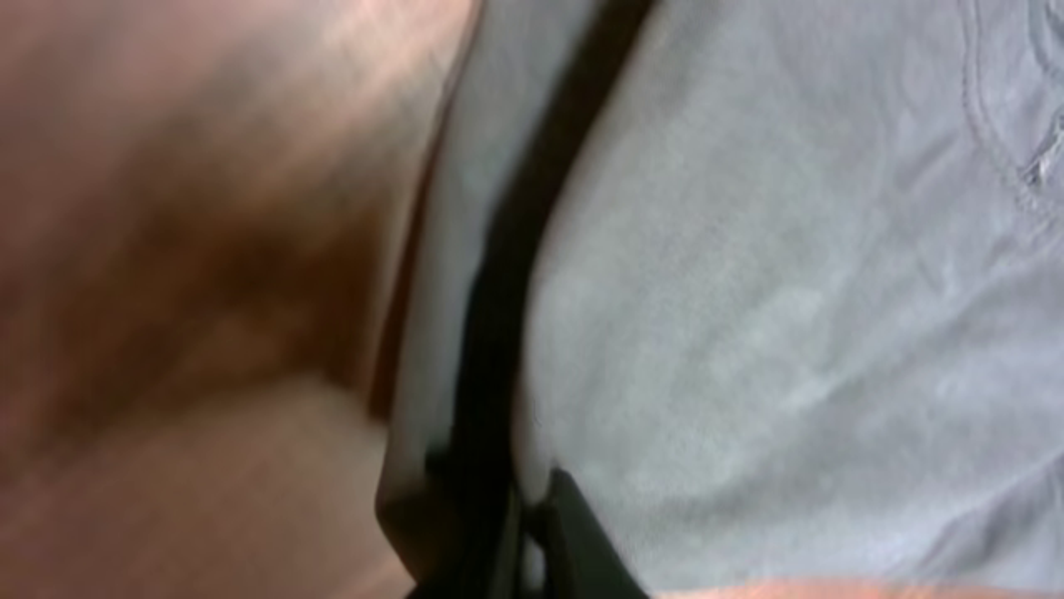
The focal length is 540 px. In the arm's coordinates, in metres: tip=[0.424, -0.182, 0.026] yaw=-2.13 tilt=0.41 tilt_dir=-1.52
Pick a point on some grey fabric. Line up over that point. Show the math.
Grey fabric: pixel (792, 398)
Going straight down, the gripper lands at: (489, 427)
Offset right in the picture ≈ 0.092 m
Offset up in the picture ≈ -0.007 m (measured in the arm's xy plane; from this camera angle, the point appears above the landing spot)
Picture right, in the arm's axes = (cos(yaw), sin(yaw)) = (cos(-2.13), sin(-2.13)) = (-0.531, -0.848)
Picture up, in the arm's axes = (-sin(yaw), cos(yaw)) = (0.848, -0.531)
Move = offset right · picture right + offset up · picture up = 0.092 · (-0.531, -0.848) + (-0.007) · (0.848, -0.531) = (-0.055, -0.074) m
Goal = tip + move = (0.424, -0.182) + (-0.055, -0.074) = (0.369, -0.256) m
Length of the move = √((-0.055)² + (-0.074)²) = 0.092 m
Lined up before the move (within 0.02 m)? 0.092 ≥ 0.02, so no
